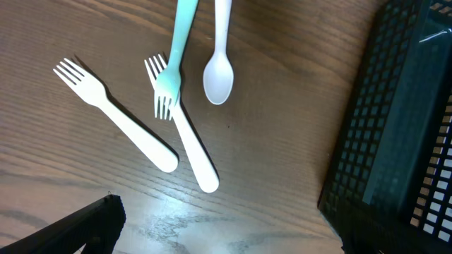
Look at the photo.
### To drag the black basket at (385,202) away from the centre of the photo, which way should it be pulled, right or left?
right

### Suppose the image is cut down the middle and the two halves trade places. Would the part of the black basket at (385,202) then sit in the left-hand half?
yes

